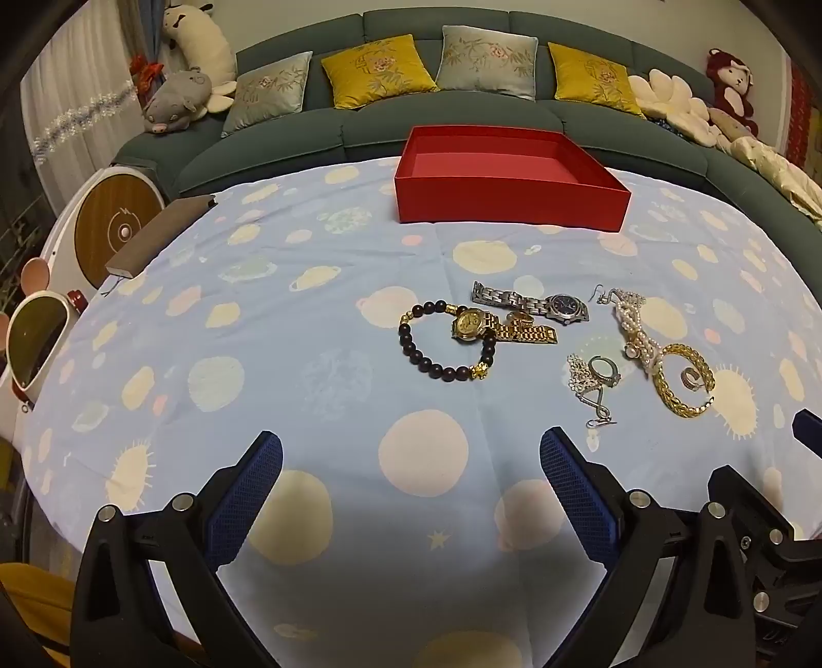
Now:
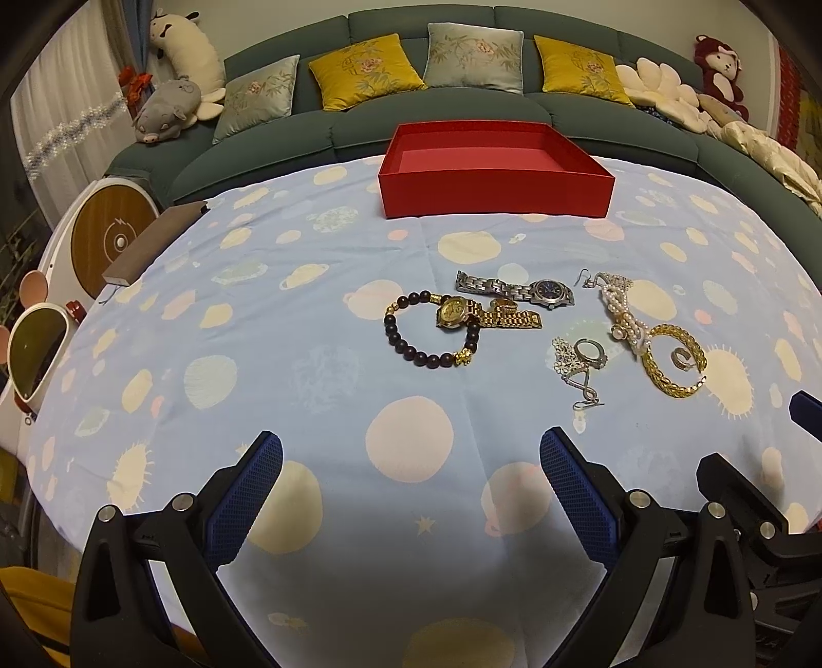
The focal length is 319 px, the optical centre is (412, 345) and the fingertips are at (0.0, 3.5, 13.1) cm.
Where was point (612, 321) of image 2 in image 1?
[626, 338]
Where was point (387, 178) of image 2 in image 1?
[403, 182]
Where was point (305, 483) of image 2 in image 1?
[315, 495]
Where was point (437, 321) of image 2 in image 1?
[453, 333]
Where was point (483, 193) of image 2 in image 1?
[500, 202]
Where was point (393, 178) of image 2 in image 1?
[408, 181]
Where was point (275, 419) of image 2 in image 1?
[282, 423]
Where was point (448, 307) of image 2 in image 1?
[465, 319]
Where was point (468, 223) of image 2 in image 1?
[483, 232]
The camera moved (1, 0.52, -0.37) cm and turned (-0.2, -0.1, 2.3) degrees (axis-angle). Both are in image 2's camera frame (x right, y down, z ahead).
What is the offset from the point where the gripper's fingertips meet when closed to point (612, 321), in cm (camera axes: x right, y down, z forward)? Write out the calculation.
In image 1: (626, 338)
Lens distortion: too large to triangulate
Estimated depth ≈ 19.4 cm
Right of the camera ≈ 14.2 cm
Down from the camera ≈ -1.7 cm
Offset = (right, down, depth) − fingertips = (14.2, -1.7, 19.4) − (0.0, 3.5, 13.1) = (14.2, -5.2, 6.3) cm
Between the fingers? no
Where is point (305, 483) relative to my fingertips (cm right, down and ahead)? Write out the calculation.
In image 1: (315, 495)
Lens distortion: too large to triangulate
Estimated depth ≈ 15.1 cm
Right of the camera ≈ -5.7 cm
Down from the camera ≈ 7.3 cm
Offset = (right, down, depth) − fingertips = (-5.7, 7.3, 15.1) − (0.0, 3.5, 13.1) = (-5.7, 3.8, 2.0) cm
Between the fingers? no
